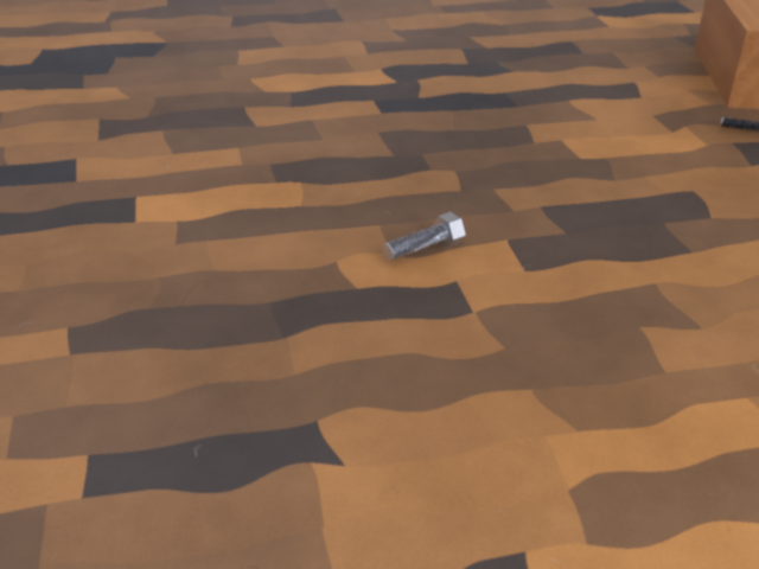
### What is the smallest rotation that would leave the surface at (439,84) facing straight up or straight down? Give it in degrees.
0

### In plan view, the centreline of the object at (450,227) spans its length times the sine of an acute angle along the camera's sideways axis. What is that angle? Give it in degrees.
54

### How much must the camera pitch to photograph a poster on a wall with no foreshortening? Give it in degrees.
35

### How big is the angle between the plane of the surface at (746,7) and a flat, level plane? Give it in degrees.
0

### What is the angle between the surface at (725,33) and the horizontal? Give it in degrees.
90

